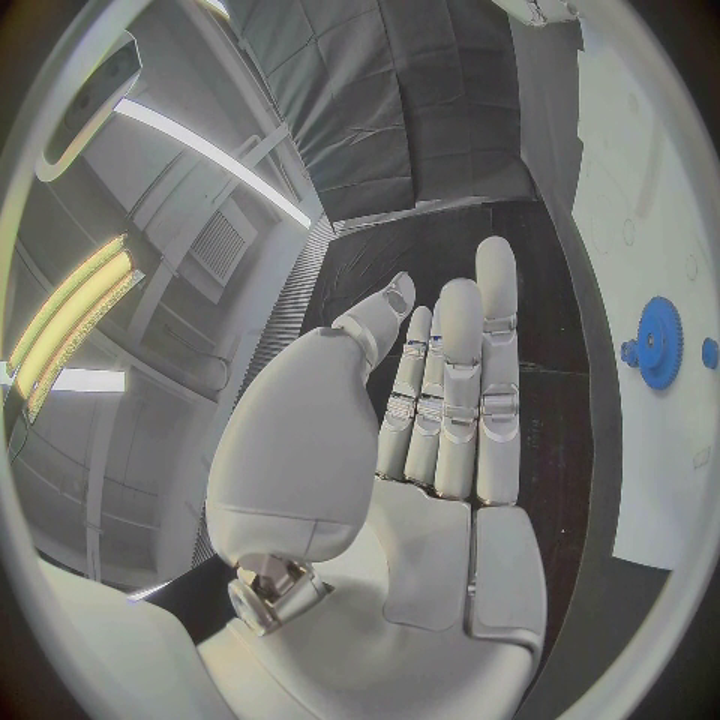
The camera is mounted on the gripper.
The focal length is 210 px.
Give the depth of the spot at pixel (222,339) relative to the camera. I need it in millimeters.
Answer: The spot at pixel (222,339) sits about 1434 millimeters away.
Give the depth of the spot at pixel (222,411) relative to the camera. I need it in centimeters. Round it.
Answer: 139 centimeters, roughly.
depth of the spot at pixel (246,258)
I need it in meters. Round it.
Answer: Maybe 1.58 meters.
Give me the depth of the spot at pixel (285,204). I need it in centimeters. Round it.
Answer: 146 centimeters or so.
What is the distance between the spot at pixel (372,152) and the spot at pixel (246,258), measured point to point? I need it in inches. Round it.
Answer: About 51 inches, straight-line.
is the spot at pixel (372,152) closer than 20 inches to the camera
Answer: No.
